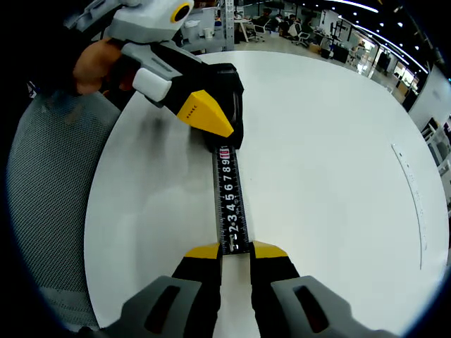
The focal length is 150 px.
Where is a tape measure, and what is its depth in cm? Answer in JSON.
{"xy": [234, 239], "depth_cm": 11.3}
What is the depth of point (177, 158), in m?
0.171
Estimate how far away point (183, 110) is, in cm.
11.2
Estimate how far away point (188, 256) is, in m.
0.080
